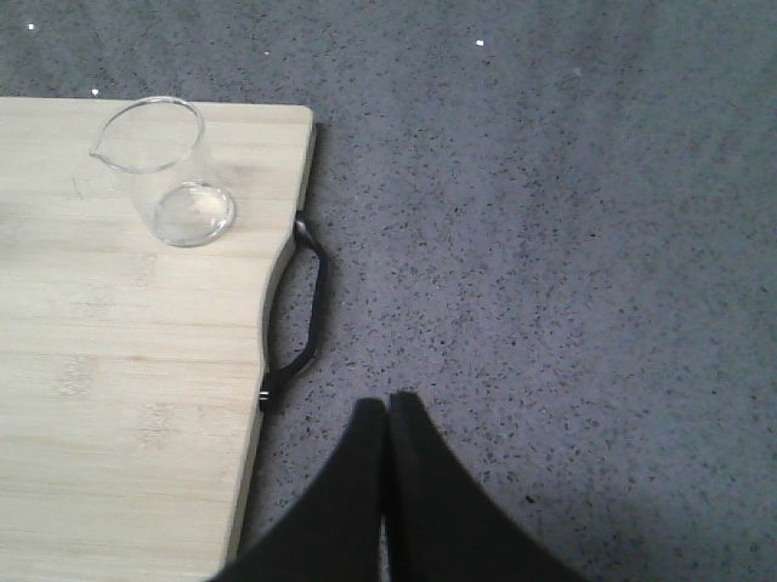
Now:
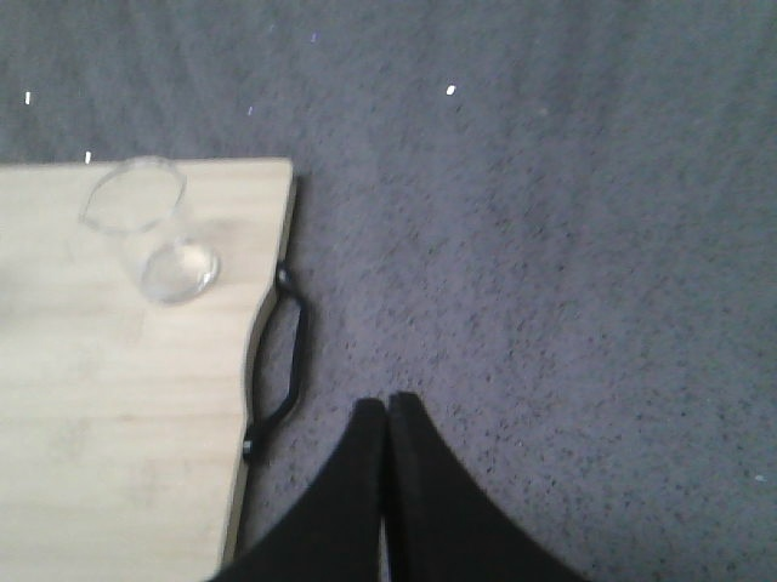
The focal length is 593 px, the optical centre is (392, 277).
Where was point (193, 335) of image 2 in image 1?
[207, 281]
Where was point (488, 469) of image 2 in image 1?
[511, 434]
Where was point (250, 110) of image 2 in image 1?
[267, 53]
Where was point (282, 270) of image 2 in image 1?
[300, 220]
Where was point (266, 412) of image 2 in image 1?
[282, 362]
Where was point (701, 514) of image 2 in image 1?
[728, 493]
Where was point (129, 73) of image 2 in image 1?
[141, 5]
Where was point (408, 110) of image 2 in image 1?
[436, 62]
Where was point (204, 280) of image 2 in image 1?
[220, 225]
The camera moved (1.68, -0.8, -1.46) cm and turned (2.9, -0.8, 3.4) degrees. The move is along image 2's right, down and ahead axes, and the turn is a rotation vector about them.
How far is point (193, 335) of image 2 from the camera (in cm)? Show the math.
In image 1: (207, 281)
Lens distortion: small
With the camera's turn undone = (207, 281) rotated by (-2.9, 0.8, -3.4) degrees = (217, 322)
Disparity in x = 217 - 193 = 24 px
Pixels from centre = 217 - 392 = -175 px
Depth = (focal length * move right - pixels from centre * move ahead) / disparity = (593 * 1.68 - (-175) * (-1.46)) / 24 = (996.24 - 255.5) / 24 = 740.74 / 24 = 30.9 cm
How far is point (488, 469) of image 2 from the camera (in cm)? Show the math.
In image 1: (511, 434)
Lens distortion: small
With the camera's turn undone = (511, 434) rotated by (-2.9, 0.8, -3.4) degrees = (532, 459)
Disparity in x = 532 - 488 = 44 px
Pixels from centre = 532 - 392 = 140 px
Depth = (focal length * move right - pixels from centre * move ahead) / disparity = (593 * 1.68 - 140 * (-1.46)) / 44 = (996.24 - (-204.4)) / 44 = 1200.64 / 44 = 27.3 cm
